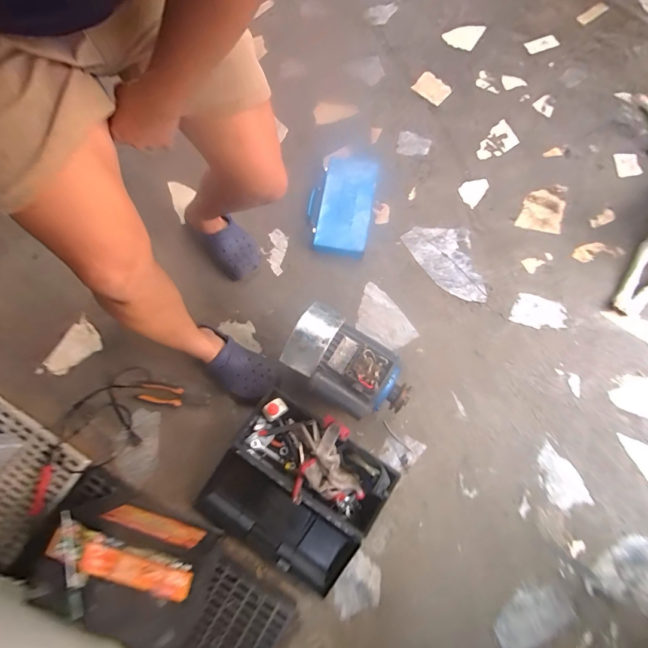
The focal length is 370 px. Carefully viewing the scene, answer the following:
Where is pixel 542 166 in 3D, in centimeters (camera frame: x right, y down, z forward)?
(72.8, -52.5, 125.0)

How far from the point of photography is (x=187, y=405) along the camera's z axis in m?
1.028

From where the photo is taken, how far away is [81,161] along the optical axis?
1.597 ft

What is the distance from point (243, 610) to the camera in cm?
87.8

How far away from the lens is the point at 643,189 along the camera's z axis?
1232mm

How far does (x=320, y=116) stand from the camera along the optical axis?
4.271ft

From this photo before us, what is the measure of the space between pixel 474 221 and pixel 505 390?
518 mm

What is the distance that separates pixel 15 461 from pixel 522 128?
5.833 ft

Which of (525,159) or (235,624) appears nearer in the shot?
(235,624)

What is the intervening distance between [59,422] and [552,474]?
128.4cm

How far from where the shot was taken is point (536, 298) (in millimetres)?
1088

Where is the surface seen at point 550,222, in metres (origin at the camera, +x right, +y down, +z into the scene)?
(0.694, -0.312, 1.148)

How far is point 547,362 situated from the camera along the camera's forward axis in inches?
41.16

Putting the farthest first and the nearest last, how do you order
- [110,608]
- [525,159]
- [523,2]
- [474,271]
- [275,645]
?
[523,2] → [525,159] → [474,271] → [275,645] → [110,608]

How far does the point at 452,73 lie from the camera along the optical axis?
4.385ft

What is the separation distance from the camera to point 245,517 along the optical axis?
0.929m

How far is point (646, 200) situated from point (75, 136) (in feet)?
5.121

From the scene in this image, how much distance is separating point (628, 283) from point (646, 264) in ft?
0.410

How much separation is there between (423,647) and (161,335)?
3.108 feet

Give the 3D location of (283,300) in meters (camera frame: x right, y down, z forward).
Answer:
(-0.117, -0.067, 1.087)

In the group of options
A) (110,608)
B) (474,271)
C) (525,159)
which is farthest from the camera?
(525,159)

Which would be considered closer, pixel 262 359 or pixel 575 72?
pixel 262 359

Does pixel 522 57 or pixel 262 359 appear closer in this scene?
pixel 262 359
